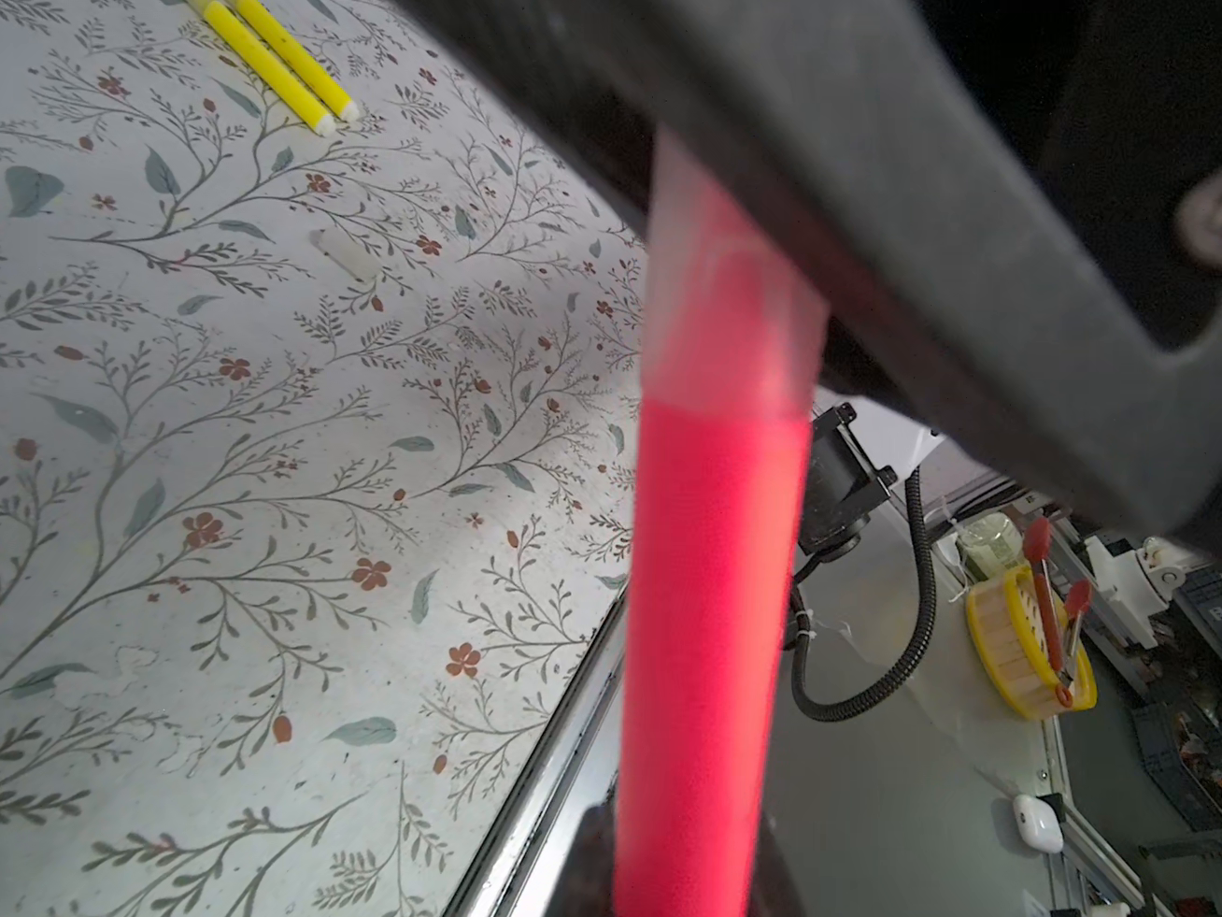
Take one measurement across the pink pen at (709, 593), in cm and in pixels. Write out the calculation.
Real span ≈ 1.4 cm
Opposite edges: (629, 588), (786, 599)
Apparent span = √((786 − 629)² + (599 − 588)²) = 157 px
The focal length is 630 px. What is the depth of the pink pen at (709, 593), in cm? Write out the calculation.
Distance from the camera = focal length × real span / apparent span = 630 × 1.4 / 157 = 5.6 cm
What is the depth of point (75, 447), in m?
0.269
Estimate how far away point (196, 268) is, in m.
0.341
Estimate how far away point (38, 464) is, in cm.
25.8
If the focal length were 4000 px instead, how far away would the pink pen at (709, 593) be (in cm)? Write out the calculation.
Distance from the camera = focal length × real span / apparent span = 4000 × 1.4 / 157 = 35.7 cm
